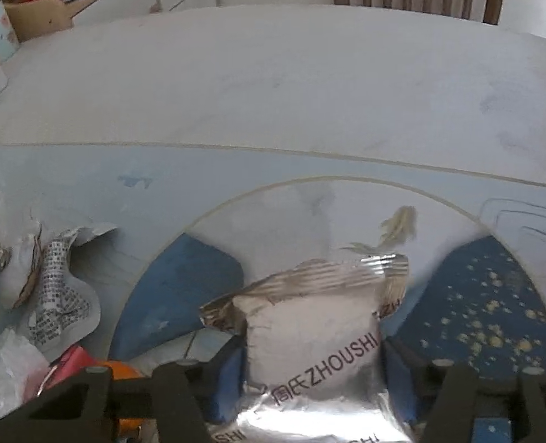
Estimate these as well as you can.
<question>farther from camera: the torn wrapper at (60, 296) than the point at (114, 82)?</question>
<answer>No</answer>
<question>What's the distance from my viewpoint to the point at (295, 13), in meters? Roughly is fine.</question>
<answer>It's 0.48 m away.</answer>
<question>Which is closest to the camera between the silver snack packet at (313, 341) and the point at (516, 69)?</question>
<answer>Going with the silver snack packet at (313, 341).</answer>
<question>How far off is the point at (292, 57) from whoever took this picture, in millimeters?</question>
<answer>The point at (292, 57) sits about 397 mm away.</answer>
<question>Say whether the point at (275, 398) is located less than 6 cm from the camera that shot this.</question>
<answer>No</answer>
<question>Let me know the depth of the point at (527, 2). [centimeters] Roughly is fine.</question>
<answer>85 cm from the camera.</answer>
